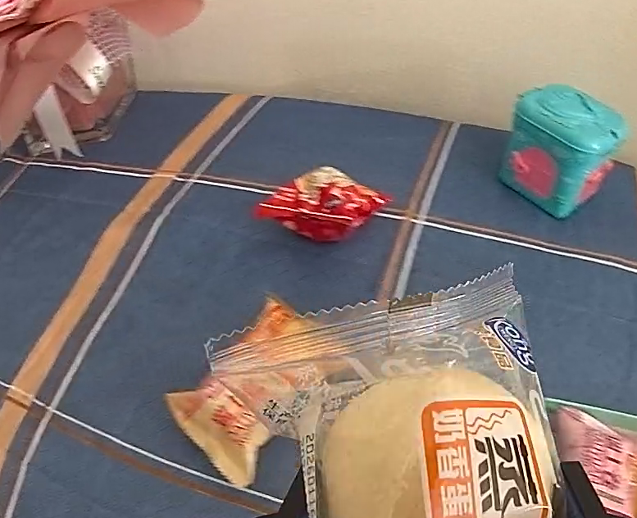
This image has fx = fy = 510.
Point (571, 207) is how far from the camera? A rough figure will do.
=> about 15 inches
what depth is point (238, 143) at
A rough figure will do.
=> about 18 inches
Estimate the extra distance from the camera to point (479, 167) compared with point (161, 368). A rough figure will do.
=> about 5 inches
